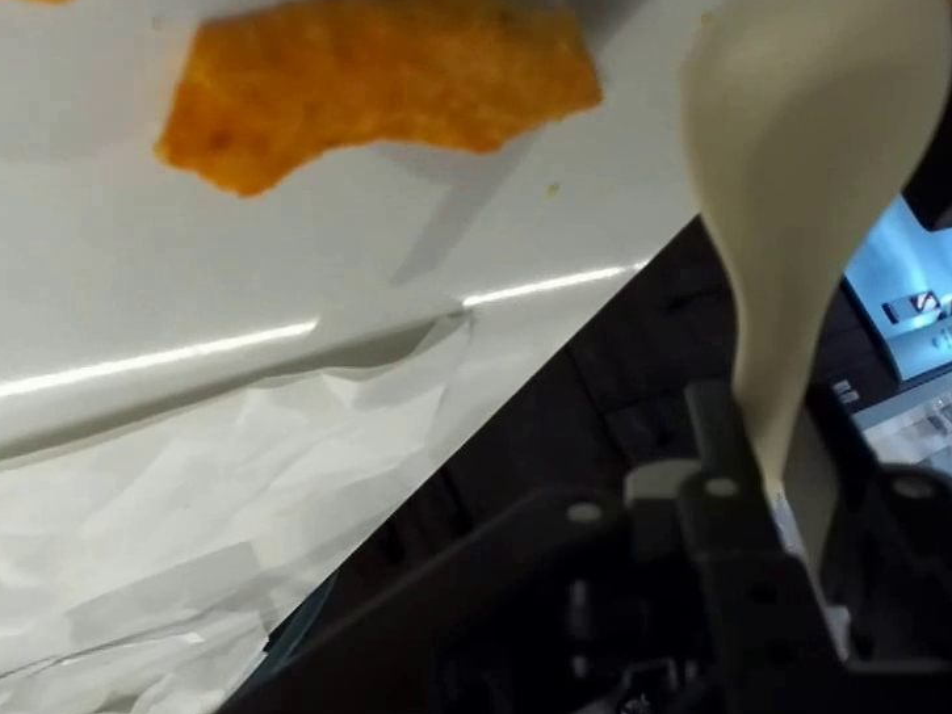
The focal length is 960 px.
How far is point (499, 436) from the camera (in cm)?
145.2
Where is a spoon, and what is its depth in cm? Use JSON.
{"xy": [817, 71], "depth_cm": 13.7}
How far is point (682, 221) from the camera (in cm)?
22.4
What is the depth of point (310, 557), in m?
0.393
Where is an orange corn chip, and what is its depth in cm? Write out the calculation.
Pixel: (414, 62)
Endpoints: (169, 114), (582, 39)
Span in the image = sqrt((582 - 169)^2 + (114 - 39)^2) = 420 px
Actual span ≈ 5.3 cm
Depth = focal length * actual span / span in the image = 960 * 5.3 / 420 = 12.1 cm
